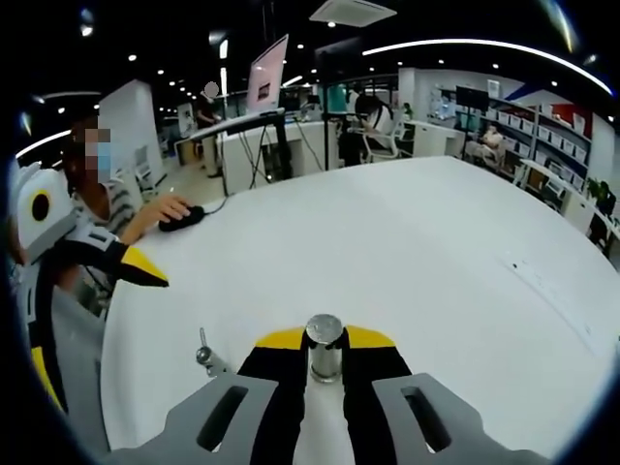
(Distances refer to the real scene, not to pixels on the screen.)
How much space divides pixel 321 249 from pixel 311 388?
0.176 m

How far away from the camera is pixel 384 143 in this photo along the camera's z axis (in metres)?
1.913

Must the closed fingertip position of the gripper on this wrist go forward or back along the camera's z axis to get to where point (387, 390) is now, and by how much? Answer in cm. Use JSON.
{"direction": "back", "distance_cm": 7.8}

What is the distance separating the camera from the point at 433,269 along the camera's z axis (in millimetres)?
227

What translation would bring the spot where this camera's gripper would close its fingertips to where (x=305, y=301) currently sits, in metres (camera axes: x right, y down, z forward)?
(-0.018, 0.005, 0.078)

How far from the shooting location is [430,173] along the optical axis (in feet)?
1.746

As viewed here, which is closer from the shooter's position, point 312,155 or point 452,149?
point 312,155

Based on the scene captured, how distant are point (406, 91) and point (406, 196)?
6.187m

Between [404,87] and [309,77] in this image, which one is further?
[404,87]

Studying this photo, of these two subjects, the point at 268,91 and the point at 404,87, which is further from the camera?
the point at 404,87

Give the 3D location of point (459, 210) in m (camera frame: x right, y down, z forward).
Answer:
(0.286, -0.053, 0.347)

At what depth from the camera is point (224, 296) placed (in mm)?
208

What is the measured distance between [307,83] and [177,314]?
558.9 centimetres

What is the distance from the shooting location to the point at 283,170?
78.0 centimetres

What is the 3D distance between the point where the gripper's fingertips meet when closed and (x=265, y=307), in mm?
95

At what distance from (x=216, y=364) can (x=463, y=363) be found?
201 millimetres

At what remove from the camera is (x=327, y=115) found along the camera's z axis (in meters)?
1.534

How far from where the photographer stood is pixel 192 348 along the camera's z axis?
0.497 ft

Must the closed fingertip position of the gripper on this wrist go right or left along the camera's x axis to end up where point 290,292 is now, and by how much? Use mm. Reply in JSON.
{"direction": "left", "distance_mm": 36}

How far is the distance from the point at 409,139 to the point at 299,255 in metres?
3.573

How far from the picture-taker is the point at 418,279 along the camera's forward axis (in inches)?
8.56

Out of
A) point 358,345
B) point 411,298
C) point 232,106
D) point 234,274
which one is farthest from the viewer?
point 232,106

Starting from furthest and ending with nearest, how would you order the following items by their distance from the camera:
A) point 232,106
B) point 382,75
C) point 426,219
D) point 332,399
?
point 382,75 > point 232,106 > point 426,219 > point 332,399

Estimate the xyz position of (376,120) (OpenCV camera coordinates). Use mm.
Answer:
(578, -1185, 1799)

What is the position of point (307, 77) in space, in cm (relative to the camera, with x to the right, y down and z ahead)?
(-30.6, -400.0, 403.1)

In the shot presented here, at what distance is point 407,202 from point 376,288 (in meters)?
0.231

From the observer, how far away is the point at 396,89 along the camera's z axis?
463.0cm
